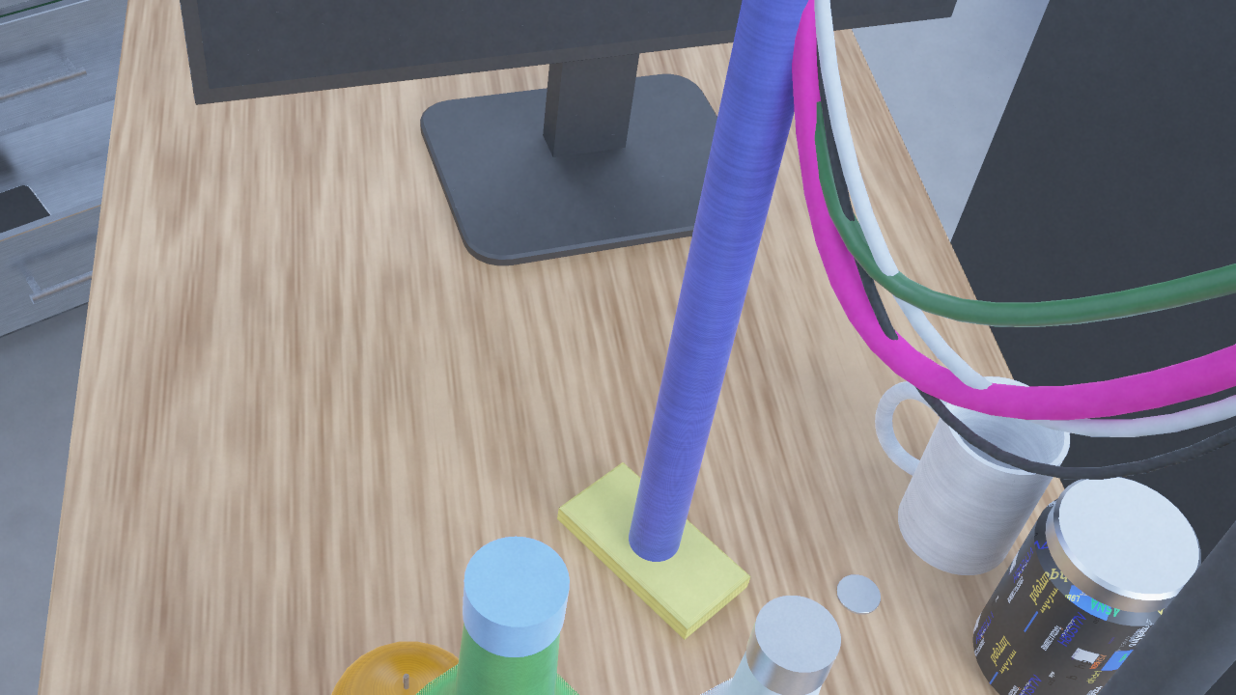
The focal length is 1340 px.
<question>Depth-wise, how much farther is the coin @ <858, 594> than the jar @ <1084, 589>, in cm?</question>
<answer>Looks like 11.6 cm.</answer>
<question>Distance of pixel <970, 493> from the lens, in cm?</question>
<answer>71.6 cm, roughly.</answer>
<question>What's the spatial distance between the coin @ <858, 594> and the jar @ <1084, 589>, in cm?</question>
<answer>Approximately 14.6 cm.</answer>
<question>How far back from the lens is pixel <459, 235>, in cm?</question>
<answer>Maybe 90.6 cm.</answer>
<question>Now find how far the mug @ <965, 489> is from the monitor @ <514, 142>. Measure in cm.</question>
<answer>It's about 42.1 cm.</answer>
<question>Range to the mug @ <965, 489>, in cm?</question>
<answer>Roughly 71.7 cm from the viewpoint.</answer>
